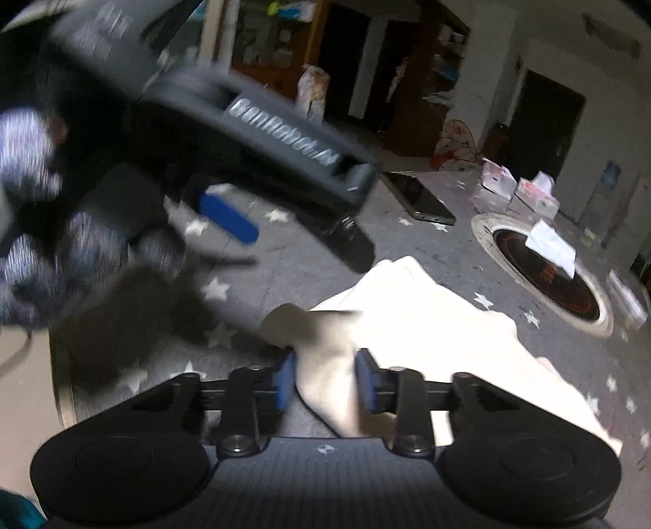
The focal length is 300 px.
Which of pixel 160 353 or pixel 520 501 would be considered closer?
pixel 520 501

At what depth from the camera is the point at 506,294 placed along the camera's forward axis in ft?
0.987

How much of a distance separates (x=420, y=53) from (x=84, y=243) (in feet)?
13.452

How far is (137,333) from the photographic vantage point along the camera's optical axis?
171 mm

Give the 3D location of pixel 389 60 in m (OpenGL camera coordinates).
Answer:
(0.993, 3.438, -3.713)

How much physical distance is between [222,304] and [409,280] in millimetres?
143

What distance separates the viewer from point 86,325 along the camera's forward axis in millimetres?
162

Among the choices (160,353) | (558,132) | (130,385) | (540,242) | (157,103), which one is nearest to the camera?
(157,103)

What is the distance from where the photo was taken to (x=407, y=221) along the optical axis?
1.260 ft

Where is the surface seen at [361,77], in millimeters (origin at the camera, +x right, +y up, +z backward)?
(592, 3300, -4072)

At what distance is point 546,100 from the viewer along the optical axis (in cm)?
302.8

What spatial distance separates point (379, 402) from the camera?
91 mm

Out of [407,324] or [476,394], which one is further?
[407,324]

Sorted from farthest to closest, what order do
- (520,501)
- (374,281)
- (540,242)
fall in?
(540,242) > (374,281) > (520,501)

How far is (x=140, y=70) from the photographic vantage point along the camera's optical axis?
6.9 centimetres

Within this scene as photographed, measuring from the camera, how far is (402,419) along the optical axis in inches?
2.55

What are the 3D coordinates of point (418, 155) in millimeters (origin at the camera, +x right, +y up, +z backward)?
(1268, 1717, -3734)

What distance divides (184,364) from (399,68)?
14.015 ft

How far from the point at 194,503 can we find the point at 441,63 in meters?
4.324

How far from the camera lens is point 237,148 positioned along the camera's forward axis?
0.268 ft

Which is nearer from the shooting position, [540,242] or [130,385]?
[130,385]

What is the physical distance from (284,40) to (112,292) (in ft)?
8.277

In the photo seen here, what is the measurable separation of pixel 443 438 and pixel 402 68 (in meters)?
4.208
